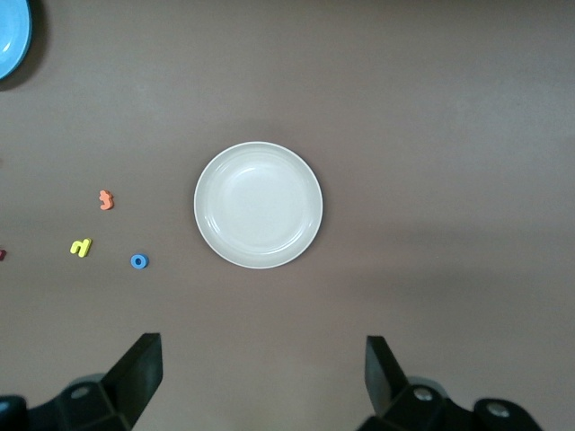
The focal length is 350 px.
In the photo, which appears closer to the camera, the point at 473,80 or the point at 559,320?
the point at 473,80

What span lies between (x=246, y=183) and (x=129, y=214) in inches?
7.90

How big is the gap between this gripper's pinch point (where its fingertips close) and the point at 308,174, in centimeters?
38.6

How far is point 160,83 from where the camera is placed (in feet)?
1.732

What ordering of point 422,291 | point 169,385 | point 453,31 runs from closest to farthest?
1. point 453,31
2. point 422,291
3. point 169,385

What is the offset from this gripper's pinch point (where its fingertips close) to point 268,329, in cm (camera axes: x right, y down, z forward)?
(-2.6, 13.4, 43.5)

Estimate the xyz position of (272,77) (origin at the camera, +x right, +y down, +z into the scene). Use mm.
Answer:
(-26, -210, 523)

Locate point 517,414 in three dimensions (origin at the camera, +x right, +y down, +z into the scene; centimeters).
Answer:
(6.1, 5.3, 9.3)

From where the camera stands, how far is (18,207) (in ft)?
1.864

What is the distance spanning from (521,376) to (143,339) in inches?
27.41

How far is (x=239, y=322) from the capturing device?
1.962ft

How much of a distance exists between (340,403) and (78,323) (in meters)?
0.487

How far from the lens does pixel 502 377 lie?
60.5cm

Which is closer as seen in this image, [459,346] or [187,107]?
[187,107]

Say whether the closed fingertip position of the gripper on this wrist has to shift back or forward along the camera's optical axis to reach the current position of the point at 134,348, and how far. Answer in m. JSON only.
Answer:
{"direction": "back", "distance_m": 0.032}

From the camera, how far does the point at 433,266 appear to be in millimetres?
572

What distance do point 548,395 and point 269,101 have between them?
696 mm

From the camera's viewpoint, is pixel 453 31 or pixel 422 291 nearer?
pixel 453 31

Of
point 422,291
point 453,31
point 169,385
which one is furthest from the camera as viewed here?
point 169,385

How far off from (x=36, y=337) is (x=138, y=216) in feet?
0.979

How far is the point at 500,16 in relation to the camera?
19.80 inches

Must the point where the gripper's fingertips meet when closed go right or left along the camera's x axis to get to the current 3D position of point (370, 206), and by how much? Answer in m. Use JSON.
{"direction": "right", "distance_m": 0.140}

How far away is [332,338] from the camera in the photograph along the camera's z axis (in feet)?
1.966

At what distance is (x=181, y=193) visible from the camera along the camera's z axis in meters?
0.558

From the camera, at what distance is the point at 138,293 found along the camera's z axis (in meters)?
0.592

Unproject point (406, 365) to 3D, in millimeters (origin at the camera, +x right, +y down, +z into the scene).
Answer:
(204, 261, 605)

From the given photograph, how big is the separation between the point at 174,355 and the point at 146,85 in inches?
17.88
